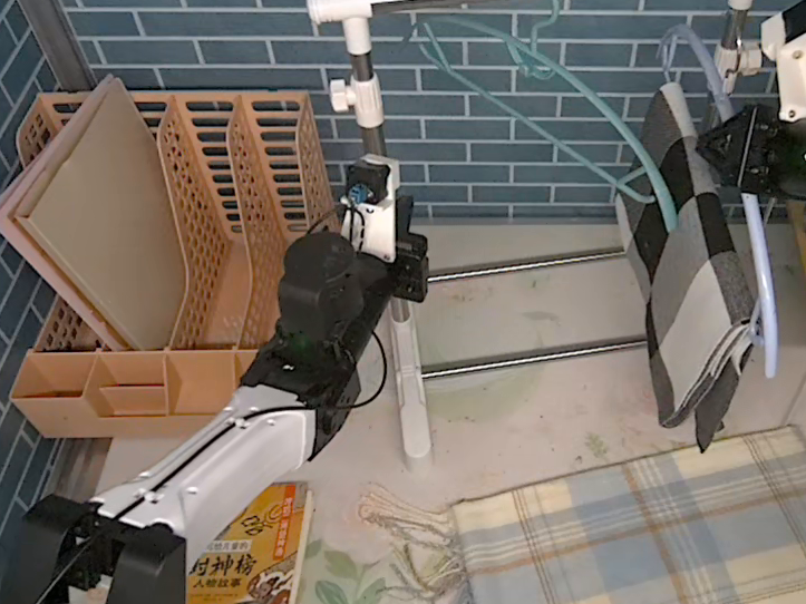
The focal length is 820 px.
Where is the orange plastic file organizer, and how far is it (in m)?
(220, 208), 1.130 m
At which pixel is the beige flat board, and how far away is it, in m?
(113, 230), 0.969 m
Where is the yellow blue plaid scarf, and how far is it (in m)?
(633, 585), 0.879 m
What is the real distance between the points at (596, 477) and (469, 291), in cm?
33.0
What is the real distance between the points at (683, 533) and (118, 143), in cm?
80.5
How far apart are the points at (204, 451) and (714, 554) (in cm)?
58.7
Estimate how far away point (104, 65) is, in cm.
105.7
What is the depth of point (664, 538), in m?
0.906
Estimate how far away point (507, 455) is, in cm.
99.2
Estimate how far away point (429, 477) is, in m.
0.964
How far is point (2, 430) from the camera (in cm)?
91.8
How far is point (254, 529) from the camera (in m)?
0.906
